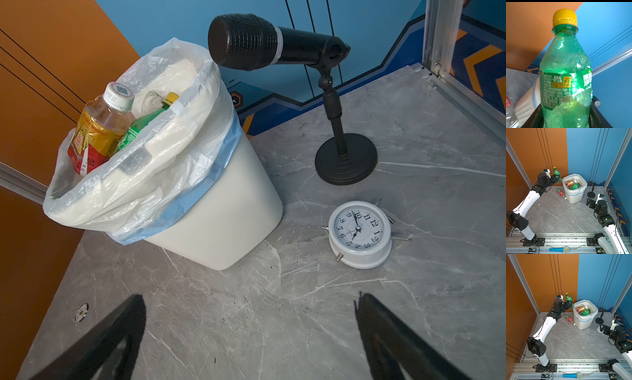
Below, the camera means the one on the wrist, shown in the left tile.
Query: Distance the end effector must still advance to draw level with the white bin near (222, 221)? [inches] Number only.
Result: 7.7
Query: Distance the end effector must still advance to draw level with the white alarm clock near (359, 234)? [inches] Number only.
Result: 7.2
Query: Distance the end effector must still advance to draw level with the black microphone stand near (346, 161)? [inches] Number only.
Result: 12.6
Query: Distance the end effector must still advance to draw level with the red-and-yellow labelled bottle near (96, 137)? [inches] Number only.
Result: 7.9
